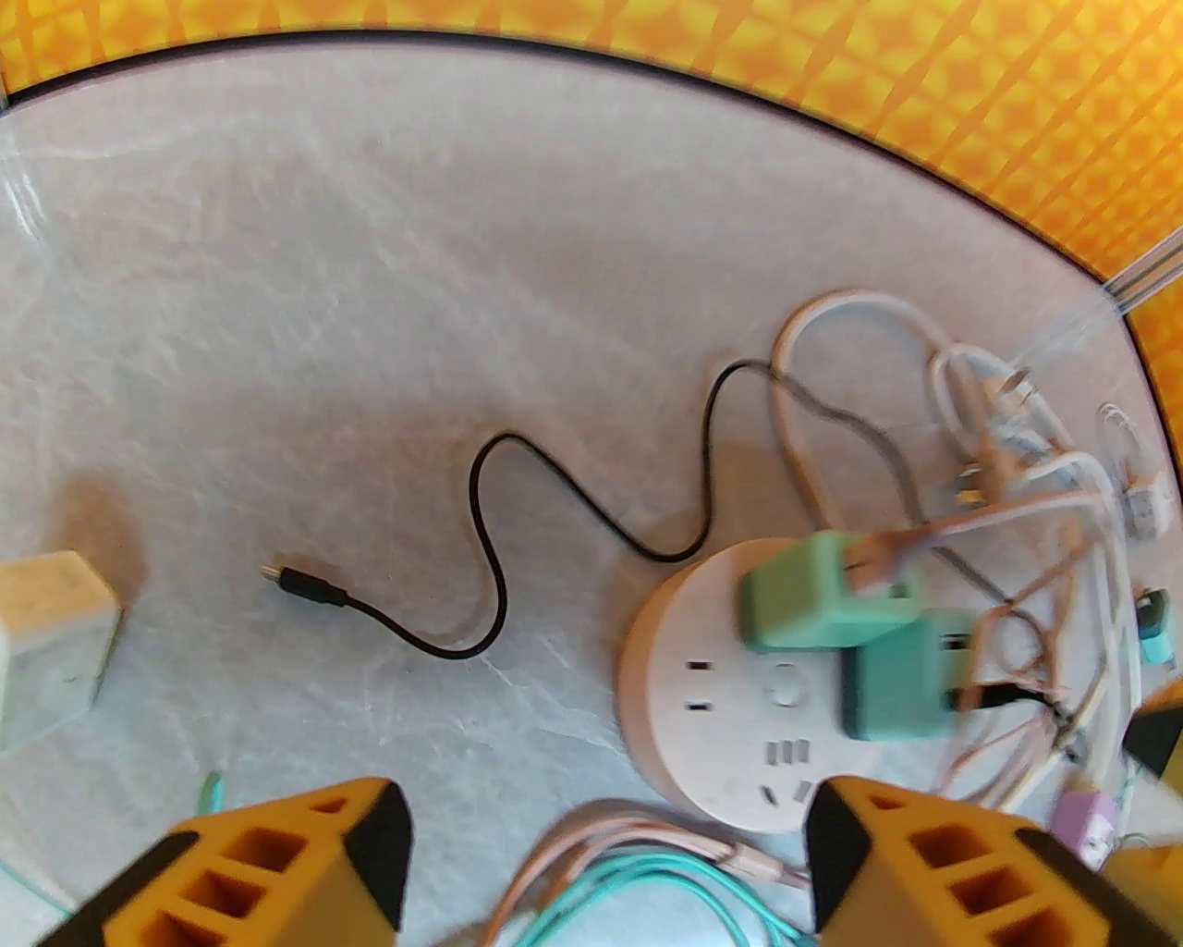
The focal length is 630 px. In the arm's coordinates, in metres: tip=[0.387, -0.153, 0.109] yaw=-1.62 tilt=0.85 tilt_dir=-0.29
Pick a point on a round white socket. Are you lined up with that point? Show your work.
Round white socket: at (721, 702)
Where the gripper would land if it went straight down: (475, 743)
Error right in the image: about 0.071 m
Error up in the image: about 0.013 m
Image right, in the arm's axes = (cos(yaw), sin(yaw)) = (cos(-1.62), sin(-1.62)) = (-0.049, -0.999)
Image up, in the arm's axes = (-sin(yaw), cos(yaw)) = (0.999, -0.049)
Move = error right * image right + error up * image up = 0.071 * (-0.049, -0.999) + 0.013 * (0.999, -0.049) = (0.010, -0.072) m
New position = tip + move = (0.387, -0.153) + (0.010, -0.072) = (0.397, -0.225) m
Distance to move = sqrt(0.010^2 + (-0.072)^2) = 0.073 m
Lined up (within 0.02 m)? 0.073 >= 0.02, so no
